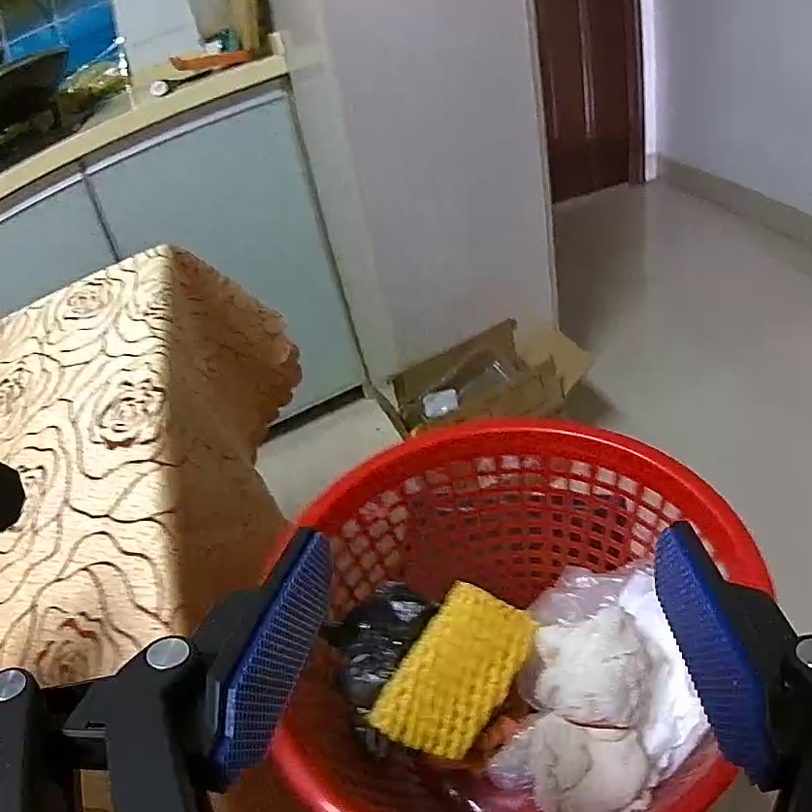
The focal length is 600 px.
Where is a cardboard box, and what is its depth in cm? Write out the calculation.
Location: (506, 370)
Endpoints: (391, 384), (589, 360)
Size in the image = √((589 - 391)² + (384 - 360)²) = 199 px
True size ≈ 33.9 cm
Distance = focal length × true size / size in the image = 600 × 33.9 / 199 = 102.2 cm
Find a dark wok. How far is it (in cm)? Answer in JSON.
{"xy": [21, 89], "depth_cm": 75.2}
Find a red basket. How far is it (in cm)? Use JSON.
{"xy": [496, 505], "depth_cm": 29.8}
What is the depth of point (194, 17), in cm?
110.3
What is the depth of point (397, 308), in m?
0.942
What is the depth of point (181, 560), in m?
0.241
